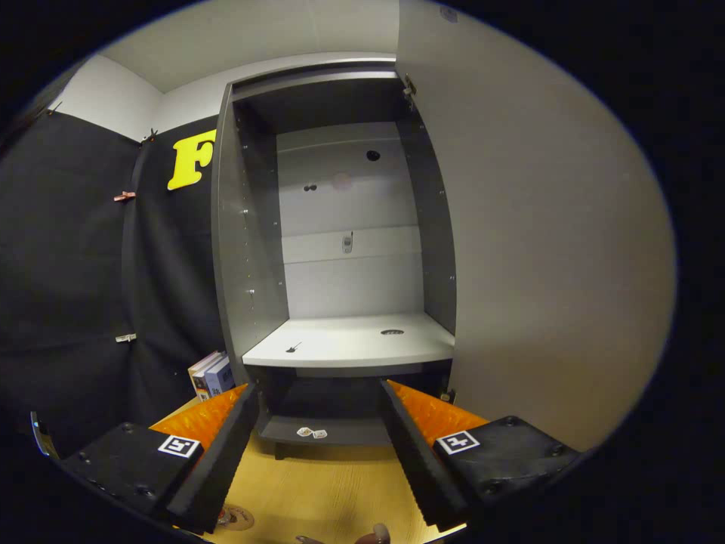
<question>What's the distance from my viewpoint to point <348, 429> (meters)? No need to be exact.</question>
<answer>0.37 m</answer>
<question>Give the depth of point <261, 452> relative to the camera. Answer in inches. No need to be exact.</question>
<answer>15 in</answer>
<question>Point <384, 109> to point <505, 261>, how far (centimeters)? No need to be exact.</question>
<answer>54 cm</answer>
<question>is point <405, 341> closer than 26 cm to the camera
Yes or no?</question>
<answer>no</answer>
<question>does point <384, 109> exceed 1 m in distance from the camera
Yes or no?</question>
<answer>no</answer>
